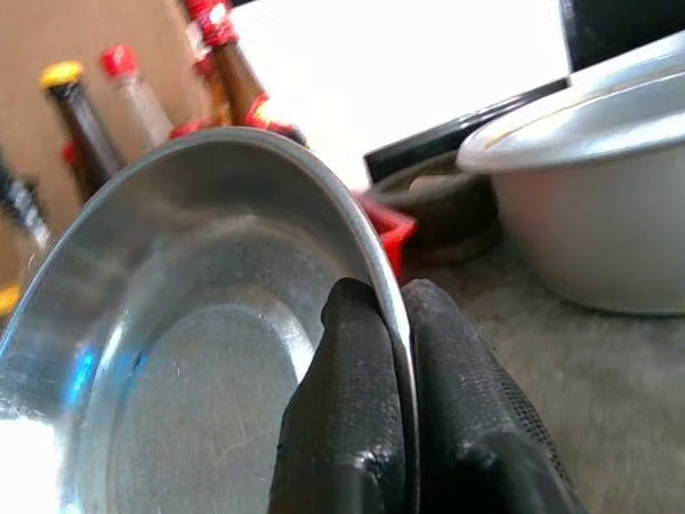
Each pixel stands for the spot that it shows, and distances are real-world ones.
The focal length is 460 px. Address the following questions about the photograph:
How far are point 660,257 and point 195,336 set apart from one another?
9.02 inches

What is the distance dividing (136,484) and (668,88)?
41.1 centimetres

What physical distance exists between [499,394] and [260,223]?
10.6 centimetres

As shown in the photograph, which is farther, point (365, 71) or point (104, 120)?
point (365, 71)

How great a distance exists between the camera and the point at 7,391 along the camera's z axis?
0.532 ft

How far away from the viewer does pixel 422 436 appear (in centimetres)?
6.4

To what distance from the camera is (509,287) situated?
1.185 feet

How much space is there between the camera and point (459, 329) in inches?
2.87

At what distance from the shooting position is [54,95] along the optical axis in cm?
33.3

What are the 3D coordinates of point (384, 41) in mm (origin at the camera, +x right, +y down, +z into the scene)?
(47, -243, 518)

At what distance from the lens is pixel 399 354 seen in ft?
0.236

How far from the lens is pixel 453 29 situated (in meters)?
0.526

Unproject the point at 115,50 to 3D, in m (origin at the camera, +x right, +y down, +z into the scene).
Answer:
(-0.192, -0.175, 0.390)

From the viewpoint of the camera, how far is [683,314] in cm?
25.2

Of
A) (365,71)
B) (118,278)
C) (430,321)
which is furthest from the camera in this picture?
(365,71)

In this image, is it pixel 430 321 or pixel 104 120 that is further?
pixel 104 120

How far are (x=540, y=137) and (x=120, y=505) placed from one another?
35.2cm

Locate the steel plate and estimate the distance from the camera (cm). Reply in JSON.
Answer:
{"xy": [199, 350], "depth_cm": 15.4}
